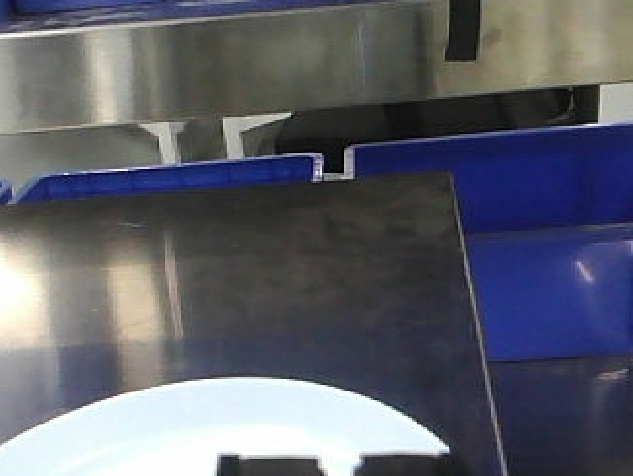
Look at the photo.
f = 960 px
I'm trying to tell which is farther from the camera, the point at <498, 278> or the point at <57, 59>. Return JSON.
Answer: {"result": "point at <498, 278>"}
Camera-to-rail at <298, 49> range (centimetres)? Return JSON.
Answer: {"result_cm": 55.5}
Give the depth of the point at <620, 166> relative to the camera. Use centimetres. Return JSON.
Answer: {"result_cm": 122.5}
What's the range from the camera to the point at <167, 337> (centimetres)? Return JSON.
Answer: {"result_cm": 43.8}
Let me know the depth of the point at <327, 436>. Use centimetres. Return JSON.
Answer: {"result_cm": 33.9}
What distance separates the point at <208, 193> from the camera (centimetres)? Return JSON.
Answer: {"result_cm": 58.2}
